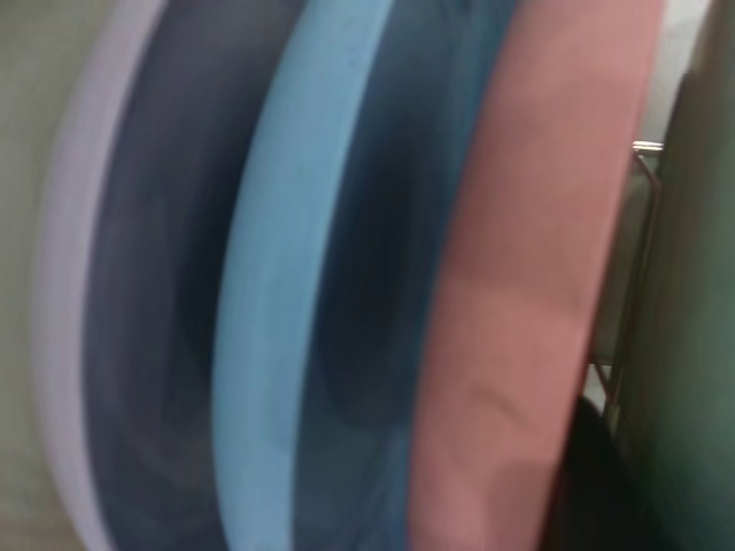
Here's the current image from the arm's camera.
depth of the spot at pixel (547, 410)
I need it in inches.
3.4 in
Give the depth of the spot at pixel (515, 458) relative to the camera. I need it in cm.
8.7 cm
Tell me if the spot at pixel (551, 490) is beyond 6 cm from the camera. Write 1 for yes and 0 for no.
1
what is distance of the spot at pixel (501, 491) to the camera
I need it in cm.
8.8 cm
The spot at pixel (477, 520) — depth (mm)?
89 mm
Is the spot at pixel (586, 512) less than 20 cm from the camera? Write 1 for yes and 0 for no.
1
